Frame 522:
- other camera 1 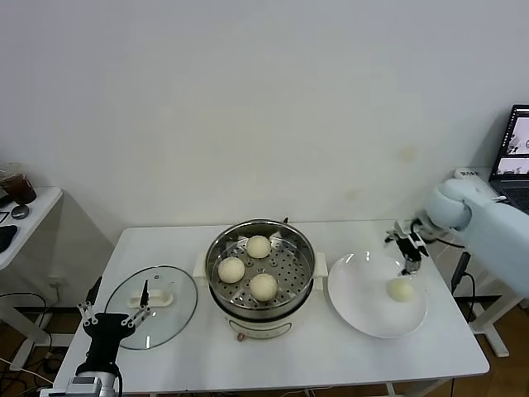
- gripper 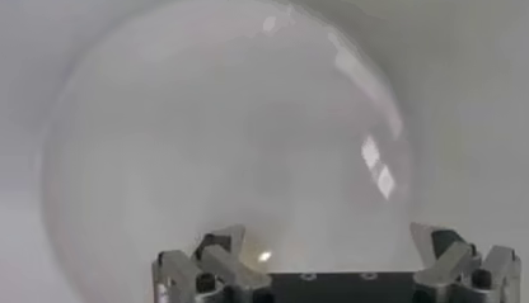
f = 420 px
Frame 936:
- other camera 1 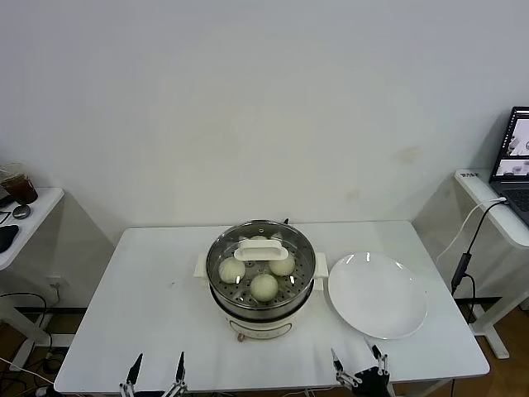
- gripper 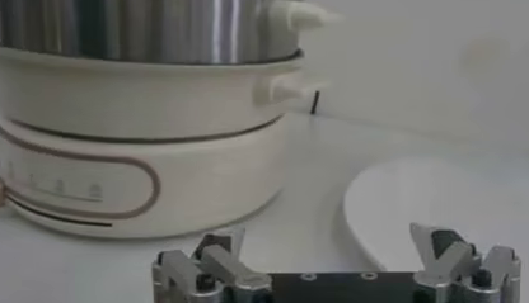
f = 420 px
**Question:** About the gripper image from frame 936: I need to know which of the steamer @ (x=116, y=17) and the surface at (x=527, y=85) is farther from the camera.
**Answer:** surface at (x=527, y=85)

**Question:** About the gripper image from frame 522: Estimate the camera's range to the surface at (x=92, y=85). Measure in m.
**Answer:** 0.346

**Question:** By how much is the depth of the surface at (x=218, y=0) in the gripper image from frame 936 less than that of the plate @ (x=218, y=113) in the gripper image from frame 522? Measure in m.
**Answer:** 0.076

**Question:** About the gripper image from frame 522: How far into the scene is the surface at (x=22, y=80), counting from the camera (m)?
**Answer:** 0.350

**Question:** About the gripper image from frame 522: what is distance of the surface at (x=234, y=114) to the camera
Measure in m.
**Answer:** 0.371

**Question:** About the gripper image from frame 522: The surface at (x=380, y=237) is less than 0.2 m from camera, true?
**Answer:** no

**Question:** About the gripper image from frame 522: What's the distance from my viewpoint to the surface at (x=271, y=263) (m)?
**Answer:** 0.388

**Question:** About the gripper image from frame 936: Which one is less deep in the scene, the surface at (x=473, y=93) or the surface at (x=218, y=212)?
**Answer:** surface at (x=218, y=212)

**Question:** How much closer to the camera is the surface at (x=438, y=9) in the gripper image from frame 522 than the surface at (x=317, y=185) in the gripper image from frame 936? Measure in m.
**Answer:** 0.083

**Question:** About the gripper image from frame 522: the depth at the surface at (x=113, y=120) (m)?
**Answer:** 0.355

